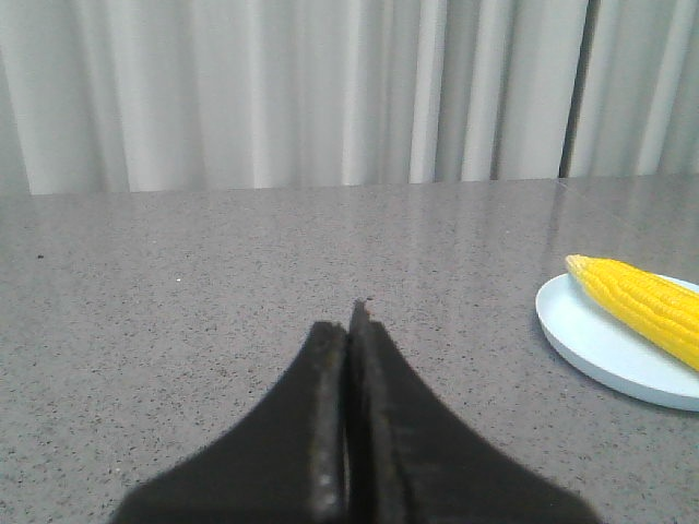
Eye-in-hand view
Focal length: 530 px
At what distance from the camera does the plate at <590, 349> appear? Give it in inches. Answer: 16.6 in
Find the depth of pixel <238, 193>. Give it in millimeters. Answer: 774 mm
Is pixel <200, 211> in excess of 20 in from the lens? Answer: Yes
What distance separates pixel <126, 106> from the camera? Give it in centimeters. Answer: 72.4 cm
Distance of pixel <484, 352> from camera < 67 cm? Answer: Yes
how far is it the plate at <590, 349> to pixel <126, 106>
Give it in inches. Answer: 24.9 in
